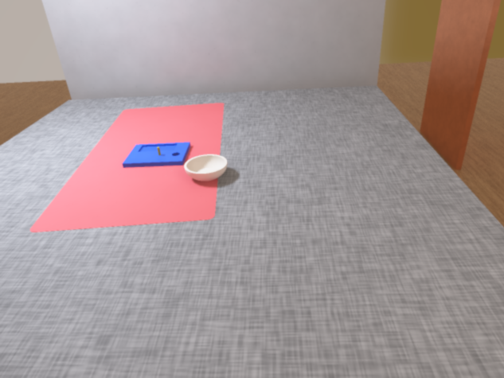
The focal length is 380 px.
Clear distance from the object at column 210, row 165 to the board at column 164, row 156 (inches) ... 1.4
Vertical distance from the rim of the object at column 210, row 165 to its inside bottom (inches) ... 0.9
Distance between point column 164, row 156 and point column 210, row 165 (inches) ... 4.5
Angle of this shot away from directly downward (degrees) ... 60
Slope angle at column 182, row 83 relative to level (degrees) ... 90
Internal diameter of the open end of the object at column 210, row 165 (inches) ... 2.9
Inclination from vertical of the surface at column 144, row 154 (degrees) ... 86
